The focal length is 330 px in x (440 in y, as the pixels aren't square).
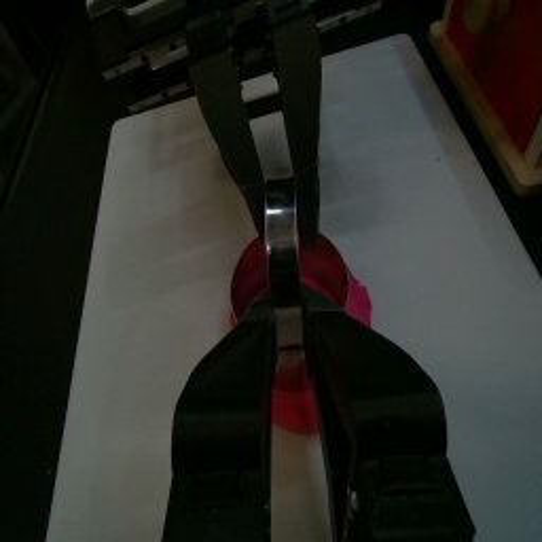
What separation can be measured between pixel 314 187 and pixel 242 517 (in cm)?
13.1

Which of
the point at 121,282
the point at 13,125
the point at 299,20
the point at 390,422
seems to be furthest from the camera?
the point at 13,125

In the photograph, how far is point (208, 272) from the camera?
22.2cm

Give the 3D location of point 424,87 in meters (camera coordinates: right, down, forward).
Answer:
(0.125, -0.112, 0.267)

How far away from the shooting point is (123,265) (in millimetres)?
233

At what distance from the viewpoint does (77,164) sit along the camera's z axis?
0.29 m

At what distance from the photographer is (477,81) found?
0.24 metres

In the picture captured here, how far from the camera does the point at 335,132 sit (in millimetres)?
259

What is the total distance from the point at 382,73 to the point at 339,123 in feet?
0.19

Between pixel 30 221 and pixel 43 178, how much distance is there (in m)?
0.04

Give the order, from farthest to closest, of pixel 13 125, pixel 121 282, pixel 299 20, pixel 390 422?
pixel 13 125 > pixel 121 282 > pixel 299 20 > pixel 390 422

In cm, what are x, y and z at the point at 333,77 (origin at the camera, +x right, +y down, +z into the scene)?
(5.5, -12.6, 28.7)

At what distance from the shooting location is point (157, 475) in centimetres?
17.3

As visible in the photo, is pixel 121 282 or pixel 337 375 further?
pixel 121 282

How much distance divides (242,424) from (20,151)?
0.34 meters

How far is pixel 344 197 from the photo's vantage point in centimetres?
23.2

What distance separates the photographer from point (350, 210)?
0.23 meters

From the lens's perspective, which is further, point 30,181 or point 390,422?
point 30,181

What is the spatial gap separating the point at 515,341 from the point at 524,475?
0.167 feet

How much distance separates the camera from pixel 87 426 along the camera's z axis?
0.620ft

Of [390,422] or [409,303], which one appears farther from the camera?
[409,303]

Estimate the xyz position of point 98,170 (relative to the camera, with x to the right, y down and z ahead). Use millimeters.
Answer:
(-147, -64, 280)

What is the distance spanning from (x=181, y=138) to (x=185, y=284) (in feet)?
0.37
